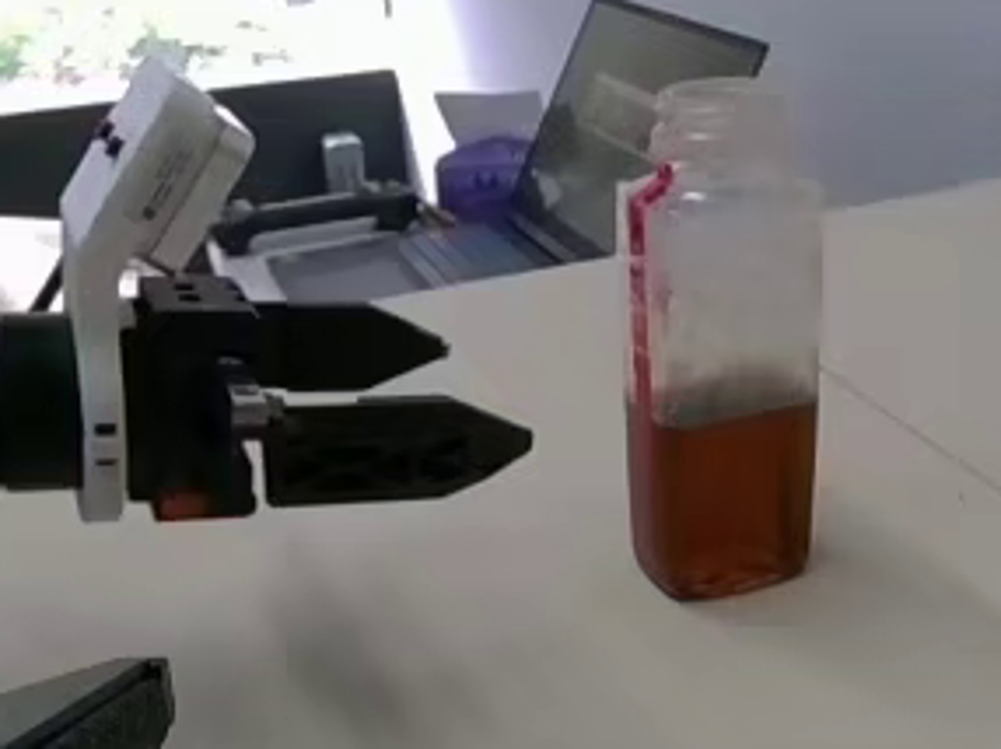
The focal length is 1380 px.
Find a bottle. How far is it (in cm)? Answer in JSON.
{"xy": [726, 229], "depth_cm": 39.1}
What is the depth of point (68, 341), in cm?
35.6
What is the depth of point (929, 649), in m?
0.412
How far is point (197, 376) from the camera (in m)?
0.361
